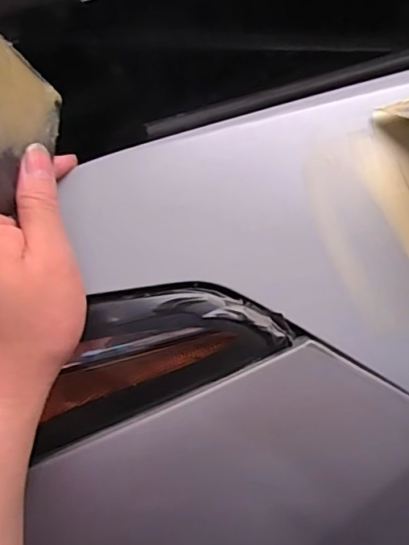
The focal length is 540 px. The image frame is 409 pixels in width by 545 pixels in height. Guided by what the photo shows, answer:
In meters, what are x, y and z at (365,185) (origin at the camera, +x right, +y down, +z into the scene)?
(0.087, -0.048, 0.291)

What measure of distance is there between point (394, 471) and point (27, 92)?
27.2 cm

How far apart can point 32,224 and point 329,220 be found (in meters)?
0.153

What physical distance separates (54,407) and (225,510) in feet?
0.374

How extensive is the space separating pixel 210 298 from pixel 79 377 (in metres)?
0.079

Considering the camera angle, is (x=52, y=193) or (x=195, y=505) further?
(x=195, y=505)

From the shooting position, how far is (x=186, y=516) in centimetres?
30.5

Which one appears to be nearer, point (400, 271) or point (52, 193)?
point (52, 193)

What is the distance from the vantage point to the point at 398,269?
0.289m

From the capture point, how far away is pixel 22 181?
248 millimetres

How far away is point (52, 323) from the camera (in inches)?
9.28

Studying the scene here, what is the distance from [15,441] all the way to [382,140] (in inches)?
9.47

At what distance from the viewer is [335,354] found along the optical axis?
0.286 m

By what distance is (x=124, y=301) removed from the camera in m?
0.287

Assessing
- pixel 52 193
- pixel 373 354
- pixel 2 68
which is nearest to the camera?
pixel 2 68

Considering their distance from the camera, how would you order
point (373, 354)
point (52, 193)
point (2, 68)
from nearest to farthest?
point (2, 68), point (52, 193), point (373, 354)

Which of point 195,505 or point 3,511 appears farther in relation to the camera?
point 195,505

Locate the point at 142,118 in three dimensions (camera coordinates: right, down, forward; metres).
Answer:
(-0.063, -0.159, 0.544)

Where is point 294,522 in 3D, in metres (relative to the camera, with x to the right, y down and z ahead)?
(0.050, 0.139, 0.307)

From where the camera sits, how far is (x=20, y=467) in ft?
0.807

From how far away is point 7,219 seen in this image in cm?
23.6

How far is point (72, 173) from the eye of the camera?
0.296 meters

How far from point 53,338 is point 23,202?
6.5 centimetres
